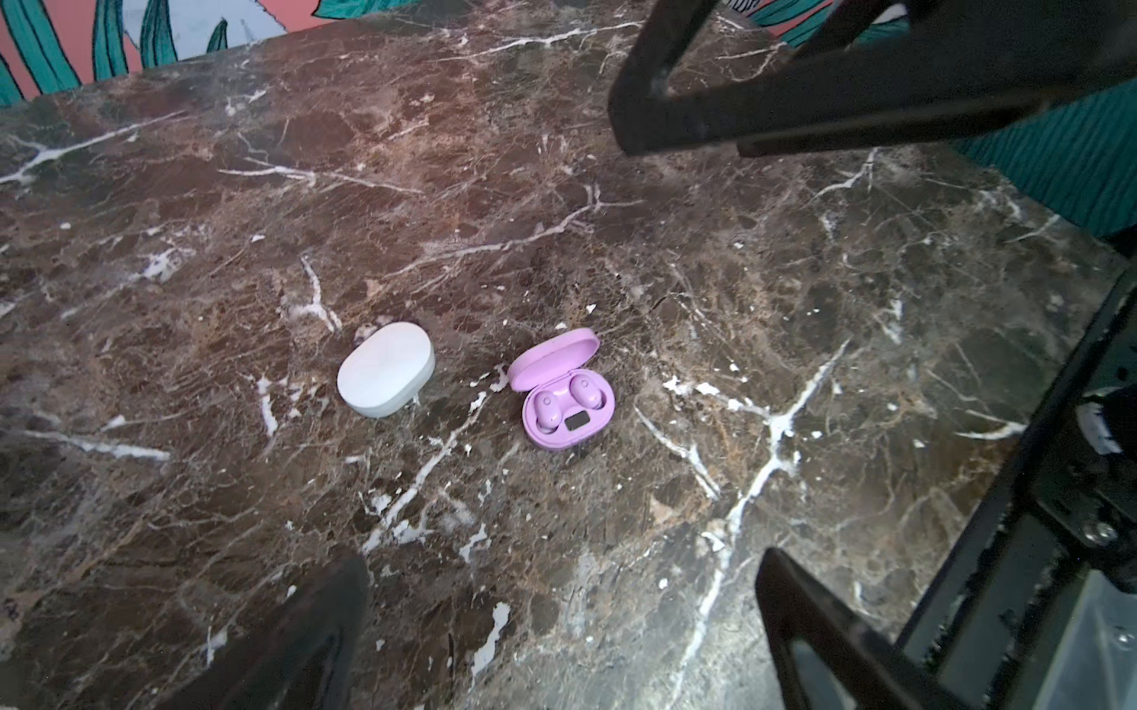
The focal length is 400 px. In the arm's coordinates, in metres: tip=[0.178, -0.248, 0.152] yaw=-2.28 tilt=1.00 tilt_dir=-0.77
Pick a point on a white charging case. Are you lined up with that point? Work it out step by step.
White charging case: at (388, 368)
Spot straight below the gripper: (527, 586)
Gap right in the picture ≈ -0.087 m
Gap up in the picture ≈ 0.108 m
Picture right, in the arm's axes = (cos(yaw), sin(yaw)) = (cos(-2.28), sin(-2.28)) = (-0.651, -0.759)
Picture up, in the arm's axes = (-sin(yaw), cos(yaw)) = (0.759, -0.651)
Move = gap right × picture right + gap up × picture up = -0.087 × (-0.651, -0.759) + 0.108 × (0.759, -0.651) = (0.139, -0.004) m
New position = tip + move = (0.178, -0.248) + (0.139, -0.004) = (0.317, -0.252) m
Length of the move = √(0.139² + (-0.004)²) = 0.139 m
Lined up (within 0.02 m)? 0.139 ≥ 0.02, so no
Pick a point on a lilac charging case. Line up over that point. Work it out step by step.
Lilac charging case: at (546, 365)
Spot straight below the gripper: (527, 586)
Gap right in the picture ≈ 0.008 m
Gap up in the picture ≈ 0.108 m
Picture right, in the arm's axes = (cos(yaw), sin(yaw)) = (cos(-2.28), sin(-2.28)) = (-0.651, -0.759)
Picture up, in the arm's axes = (-sin(yaw), cos(yaw)) = (0.759, -0.651)
Move = gap right × picture right + gap up × picture up = 0.008 × (-0.651, -0.759) + 0.108 × (0.759, -0.651) = (0.077, -0.076) m
New position = tip + move = (0.178, -0.248) + (0.077, -0.076) = (0.255, -0.324) m
Length of the move = √(0.077² + (-0.076)²) = 0.108 m
Lined up to begin with (within 0.02 m)? 0.108 ≥ 0.02, so no
